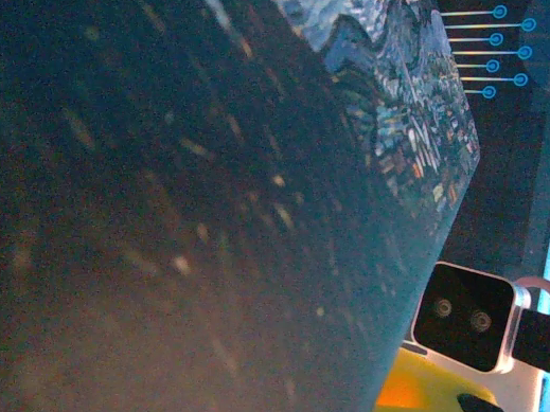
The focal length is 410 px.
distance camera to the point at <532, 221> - 582 mm.
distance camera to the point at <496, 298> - 174 mm.
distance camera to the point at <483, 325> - 174 mm.
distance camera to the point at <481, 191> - 609 mm.
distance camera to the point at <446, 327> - 184 mm.
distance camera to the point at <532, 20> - 536 mm.
